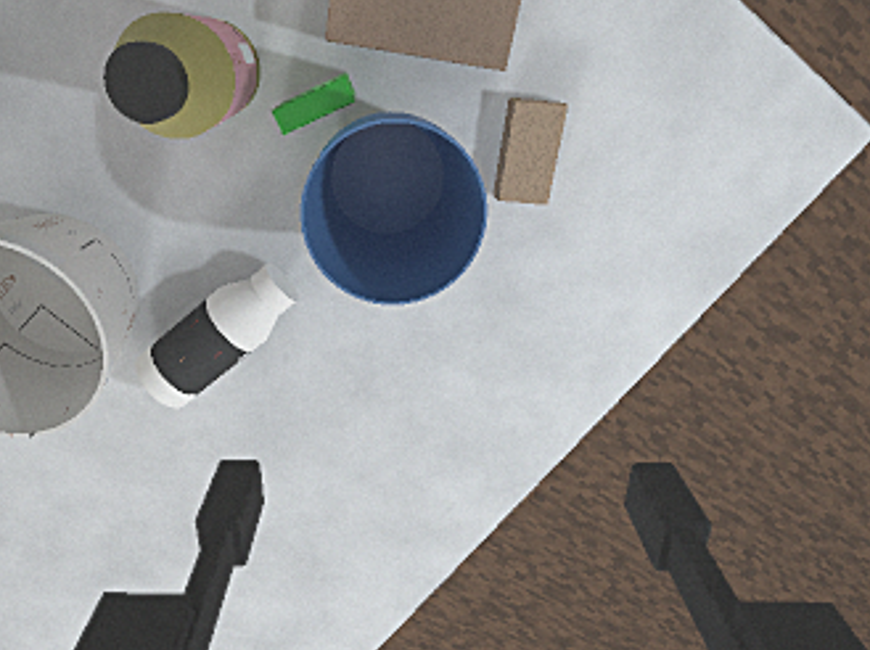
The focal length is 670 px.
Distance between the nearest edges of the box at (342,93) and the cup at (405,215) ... 0.8 cm
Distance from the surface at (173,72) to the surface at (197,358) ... 19.8 cm
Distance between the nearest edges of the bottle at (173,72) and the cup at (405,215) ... 4.7 cm
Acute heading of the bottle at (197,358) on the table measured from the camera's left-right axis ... 37 deg
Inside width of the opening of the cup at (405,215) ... 8.7 cm
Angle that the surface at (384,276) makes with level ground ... 87 deg
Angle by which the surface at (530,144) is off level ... 0 deg
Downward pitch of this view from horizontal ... 67 deg
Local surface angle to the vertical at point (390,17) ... 90 deg
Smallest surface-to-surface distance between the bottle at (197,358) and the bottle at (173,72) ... 8.8 cm
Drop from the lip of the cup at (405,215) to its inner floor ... 10.0 cm
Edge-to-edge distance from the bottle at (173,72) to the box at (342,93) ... 1.6 cm
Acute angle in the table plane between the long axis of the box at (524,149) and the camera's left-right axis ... 83 deg
